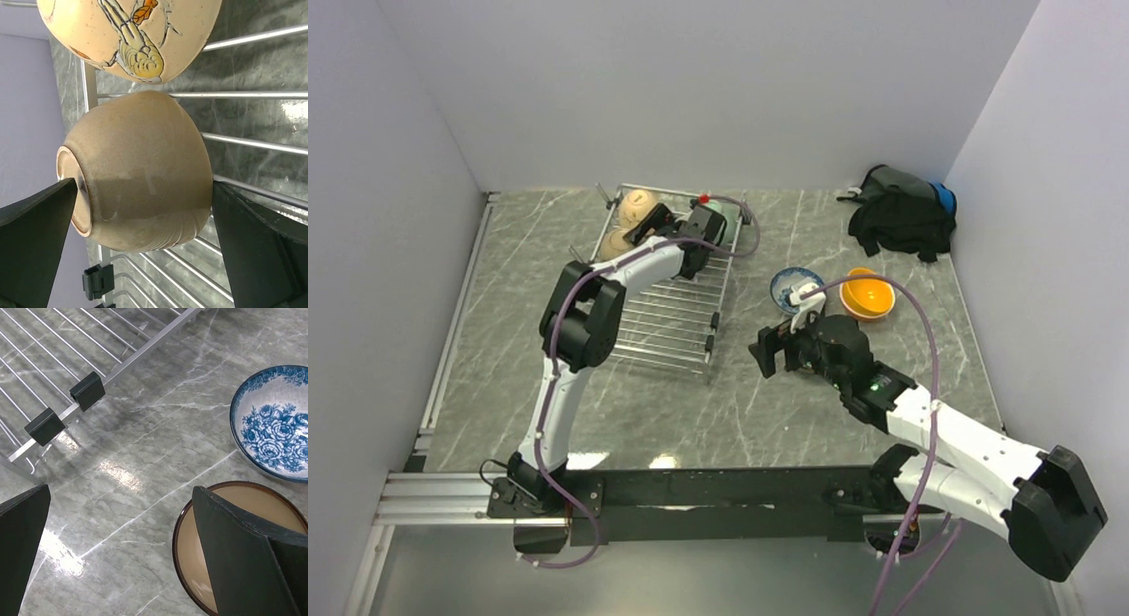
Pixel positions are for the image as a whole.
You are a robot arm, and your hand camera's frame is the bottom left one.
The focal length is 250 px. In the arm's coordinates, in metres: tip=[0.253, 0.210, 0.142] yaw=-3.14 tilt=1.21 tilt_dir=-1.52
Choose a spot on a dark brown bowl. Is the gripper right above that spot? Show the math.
Dark brown bowl: pixel (191, 555)
Where the gripper would land: (139, 517)
Gap right in the image ≈ 0.046 m
Gap up in the image ≈ -0.037 m
Image right, in the arm's axes = (cos(yaw), sin(yaw)) = (cos(-3.14), sin(-3.14)) = (-1.000, -0.002)
Image up, in the arm's axes = (-sin(yaw), cos(yaw)) = (0.002, -1.000)
Move = gap right × image right + gap up × image up = 0.046 × (-1.000, -0.002) + (-0.037) × (0.002, -1.000) = (-0.046, 0.037) m
New position = tip + move = (0.253, 0.210) + (-0.046, 0.037) = (0.207, 0.247) m
Distance to move = √((-0.046)² + 0.037²) = 0.059 m
Lined up (within 0.02 m)? 0.059 ≥ 0.02, so no
